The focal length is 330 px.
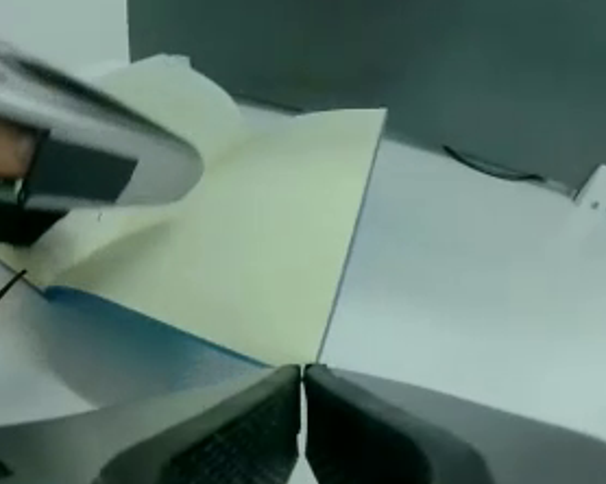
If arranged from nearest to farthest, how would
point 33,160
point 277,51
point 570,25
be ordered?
point 33,160 < point 570,25 < point 277,51

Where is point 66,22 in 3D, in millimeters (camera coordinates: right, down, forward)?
(-454, -402, 464)

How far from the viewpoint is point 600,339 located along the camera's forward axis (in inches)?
7.08

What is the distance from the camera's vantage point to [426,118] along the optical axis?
35.8 centimetres

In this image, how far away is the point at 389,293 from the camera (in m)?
0.200

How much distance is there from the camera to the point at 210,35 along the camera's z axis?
0.373 metres

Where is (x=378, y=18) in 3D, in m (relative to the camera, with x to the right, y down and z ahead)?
(0.082, -0.242, 0.305)

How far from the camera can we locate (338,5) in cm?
30.8

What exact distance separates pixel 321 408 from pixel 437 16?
36.8 centimetres

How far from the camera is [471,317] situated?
0.623ft

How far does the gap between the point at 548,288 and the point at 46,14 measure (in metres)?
0.815

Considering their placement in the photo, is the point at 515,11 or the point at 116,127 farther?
the point at 515,11

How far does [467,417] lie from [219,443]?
0.187ft

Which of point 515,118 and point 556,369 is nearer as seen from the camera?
point 556,369

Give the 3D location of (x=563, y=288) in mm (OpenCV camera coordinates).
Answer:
(203, 41, 219)

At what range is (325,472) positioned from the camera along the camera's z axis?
9.4 cm

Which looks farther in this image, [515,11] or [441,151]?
[441,151]

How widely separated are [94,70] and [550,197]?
77.7 centimetres

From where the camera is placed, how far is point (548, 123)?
0.308m

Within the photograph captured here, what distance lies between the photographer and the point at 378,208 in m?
0.273

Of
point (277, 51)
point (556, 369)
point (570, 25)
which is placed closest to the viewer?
point (556, 369)

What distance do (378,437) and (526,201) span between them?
35.6 centimetres
